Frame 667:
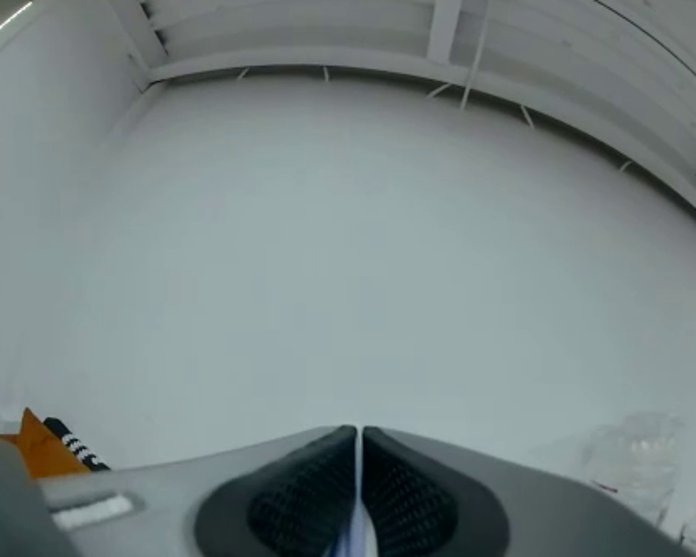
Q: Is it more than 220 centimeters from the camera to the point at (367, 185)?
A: nope
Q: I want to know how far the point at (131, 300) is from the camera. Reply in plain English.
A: The photo places the point at (131, 300) at a depth of 85 centimeters.
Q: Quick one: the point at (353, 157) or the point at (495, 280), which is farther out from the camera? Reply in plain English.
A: Depth comparison of the point at (495, 280) and the point at (353, 157): the farther is the point at (353, 157).
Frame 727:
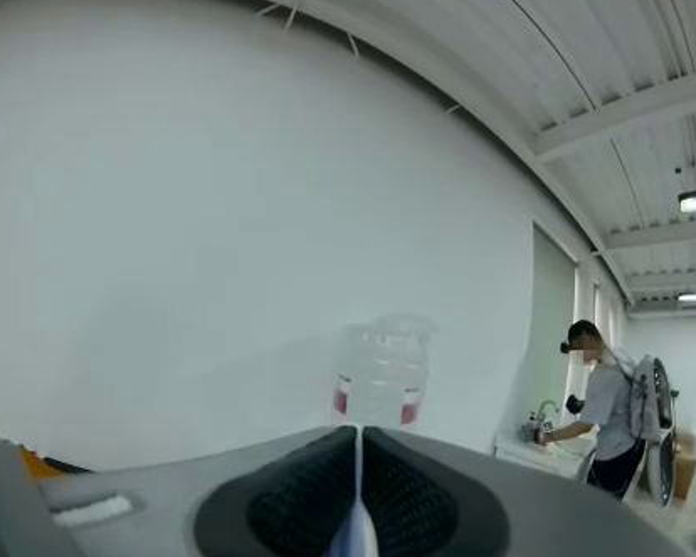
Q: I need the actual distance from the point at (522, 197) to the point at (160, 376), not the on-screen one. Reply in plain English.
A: Between the point at (522, 197) and the point at (160, 376), the distance is 235 centimeters.
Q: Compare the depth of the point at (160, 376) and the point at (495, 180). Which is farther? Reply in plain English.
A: In this photo, of the point at (160, 376) and the point at (495, 180), the more distant one is the point at (495, 180).
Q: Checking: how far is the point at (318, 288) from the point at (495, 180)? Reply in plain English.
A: Taking depth into account, the point at (318, 288) and the point at (495, 180) are 143 centimeters apart.
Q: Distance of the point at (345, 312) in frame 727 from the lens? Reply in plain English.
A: From where the picture was taken, the point at (345, 312) in frame 727 is about 95 centimeters away.
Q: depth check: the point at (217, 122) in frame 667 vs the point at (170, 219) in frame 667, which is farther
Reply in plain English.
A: Of the point at (217, 122) in frame 667 and the point at (170, 219) in frame 667, the camera is farther from the point at (217, 122) in frame 667.
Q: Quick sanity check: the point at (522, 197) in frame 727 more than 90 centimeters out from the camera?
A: yep
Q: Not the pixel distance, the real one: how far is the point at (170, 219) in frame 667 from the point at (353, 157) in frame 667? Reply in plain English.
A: In the real scene, the point at (170, 219) in frame 667 and the point at (353, 157) in frame 667 are separated by 83 centimeters, point to point.
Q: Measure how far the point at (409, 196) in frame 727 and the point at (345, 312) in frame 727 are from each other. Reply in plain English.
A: As the crow flies, the point at (409, 196) in frame 727 to the point at (345, 312) in frame 727 is 63 centimeters.
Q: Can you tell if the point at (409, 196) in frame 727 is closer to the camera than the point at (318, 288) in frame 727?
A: nope
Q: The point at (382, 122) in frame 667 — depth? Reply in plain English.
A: Looking through the camera, the point at (382, 122) in frame 667 is about 111 centimeters away.
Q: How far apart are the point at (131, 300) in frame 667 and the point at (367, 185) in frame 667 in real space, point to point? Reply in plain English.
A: A straight line from the point at (131, 300) in frame 667 to the point at (367, 185) in frame 667 would be 104 centimeters long.
